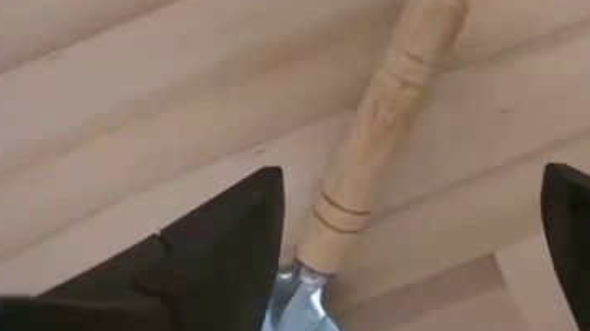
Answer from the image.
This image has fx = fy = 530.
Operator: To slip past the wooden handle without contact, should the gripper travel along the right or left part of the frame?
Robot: left
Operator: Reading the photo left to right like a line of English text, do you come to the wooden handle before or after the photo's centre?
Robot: after
